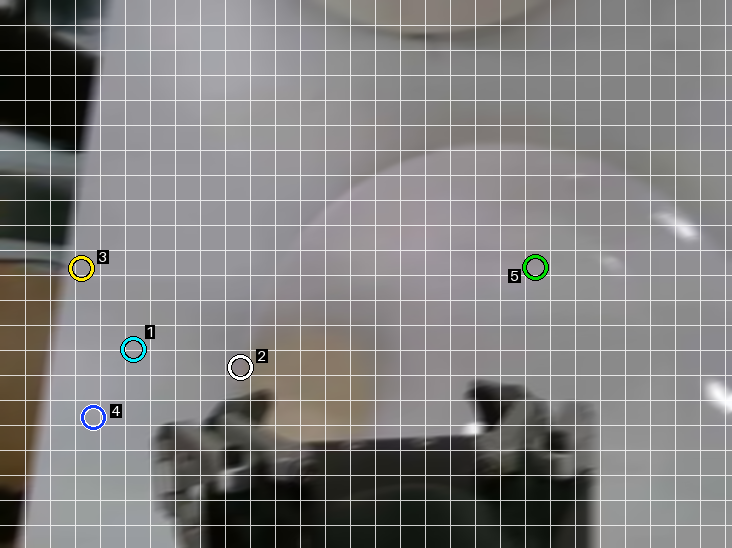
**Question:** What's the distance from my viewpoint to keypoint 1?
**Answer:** approx. 315 mm

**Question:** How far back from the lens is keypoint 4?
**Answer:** approx. 311 mm

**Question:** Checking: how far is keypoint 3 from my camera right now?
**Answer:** approx. 318 mm

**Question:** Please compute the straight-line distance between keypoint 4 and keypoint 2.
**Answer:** approx. 107 mm

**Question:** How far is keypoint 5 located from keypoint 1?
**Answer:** approx. 267 mm

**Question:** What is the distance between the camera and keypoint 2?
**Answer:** approx. 303 mm

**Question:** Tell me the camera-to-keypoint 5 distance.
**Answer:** approx. 318 mm

